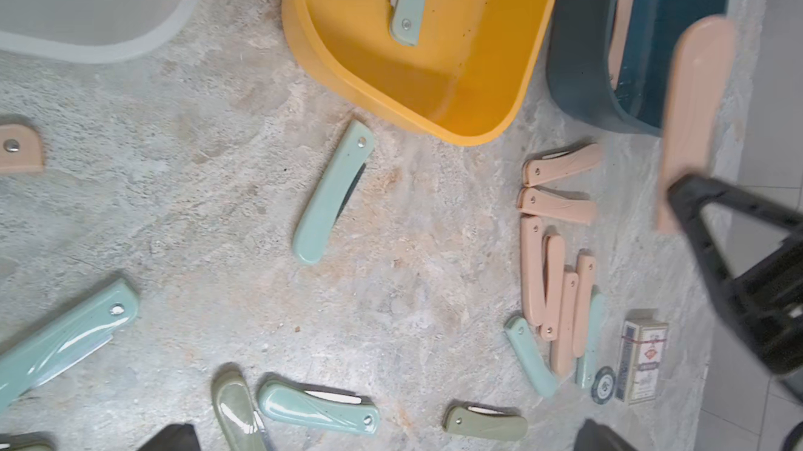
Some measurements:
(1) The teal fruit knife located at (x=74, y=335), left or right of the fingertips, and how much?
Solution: Close to 6.5 inches to the left.
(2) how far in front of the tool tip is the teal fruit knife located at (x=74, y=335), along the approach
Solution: The teal fruit knife located at (x=74, y=335): 3.9 inches.
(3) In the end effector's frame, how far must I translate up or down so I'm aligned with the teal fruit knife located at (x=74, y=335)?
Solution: Go 2.5 inches down.
